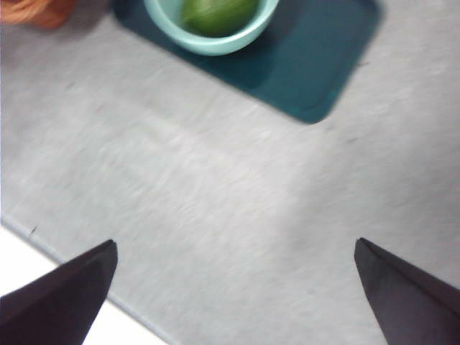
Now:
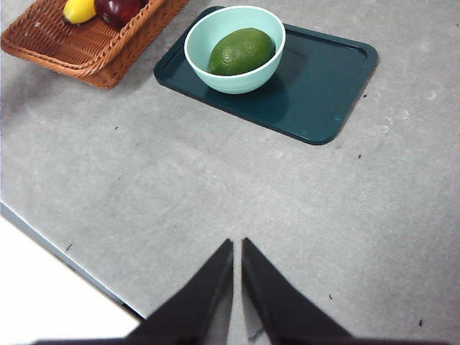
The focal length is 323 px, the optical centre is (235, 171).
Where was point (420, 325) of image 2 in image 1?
hidden
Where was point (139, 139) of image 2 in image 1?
[101, 101]
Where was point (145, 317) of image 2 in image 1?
[124, 307]
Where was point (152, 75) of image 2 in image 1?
[110, 12]
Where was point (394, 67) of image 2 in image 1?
[404, 27]
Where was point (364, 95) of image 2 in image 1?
[365, 63]
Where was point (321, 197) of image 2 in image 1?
[308, 186]
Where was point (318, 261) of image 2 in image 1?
[299, 255]
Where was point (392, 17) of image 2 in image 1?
out of view
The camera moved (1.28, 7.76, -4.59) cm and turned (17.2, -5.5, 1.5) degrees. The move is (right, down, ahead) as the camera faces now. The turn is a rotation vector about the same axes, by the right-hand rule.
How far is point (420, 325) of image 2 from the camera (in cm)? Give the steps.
In image 1: hidden, so can't triangulate
Depth by eye ≈ 27.1 cm
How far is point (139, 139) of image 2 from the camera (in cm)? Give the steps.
In image 1: (101, 101)
Lens distortion: small
Without the rotation = (101, 101) rotated by (-17.2, 5.5, -1.5) degrees = (138, 203)
Shift in y = 203 − 139 = 64 px
Pixels from centre = 203 − 171 = 32 px
Depth = (focal length × move down − pixels from centre × move ahead) / shift = (323 × 7.76 − 32 × (-4.59)) / 64 = (2506.48 − (-146.88)) / 64 = 2653.36 / 64 = 41.5 cm
